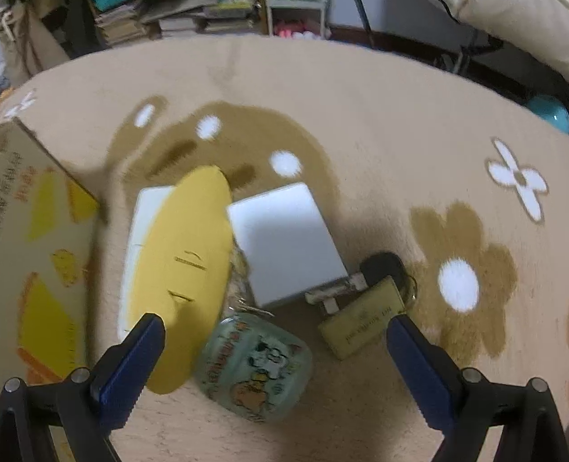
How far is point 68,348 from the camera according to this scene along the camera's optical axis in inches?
4.89

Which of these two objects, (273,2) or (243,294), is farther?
(273,2)

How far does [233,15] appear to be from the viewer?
0.757 meters

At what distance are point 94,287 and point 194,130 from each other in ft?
0.482

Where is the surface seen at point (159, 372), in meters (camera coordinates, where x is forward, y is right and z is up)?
(0.114, -0.061, -0.070)

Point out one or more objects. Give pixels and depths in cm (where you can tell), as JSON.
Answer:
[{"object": "pale-green printed glass jar", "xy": [254, 371]}, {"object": "beige patterned carpet", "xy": [366, 128], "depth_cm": 21.2}]

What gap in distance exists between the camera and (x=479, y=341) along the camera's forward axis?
14.0 centimetres

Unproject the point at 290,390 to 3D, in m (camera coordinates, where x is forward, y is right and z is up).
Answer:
(0.119, 0.003, -0.077)

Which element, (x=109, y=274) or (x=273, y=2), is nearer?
(x=109, y=274)

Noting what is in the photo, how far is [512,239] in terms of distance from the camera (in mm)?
169

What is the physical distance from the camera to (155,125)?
8.57 inches

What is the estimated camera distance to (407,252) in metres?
0.166

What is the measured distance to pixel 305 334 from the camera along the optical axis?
0.490 feet

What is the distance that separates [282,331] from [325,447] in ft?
0.253

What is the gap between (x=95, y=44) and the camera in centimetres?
80.0

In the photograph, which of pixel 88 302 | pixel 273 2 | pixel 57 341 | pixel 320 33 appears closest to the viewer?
pixel 57 341

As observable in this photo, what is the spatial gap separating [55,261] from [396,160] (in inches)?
9.79

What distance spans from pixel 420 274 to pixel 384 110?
151 millimetres
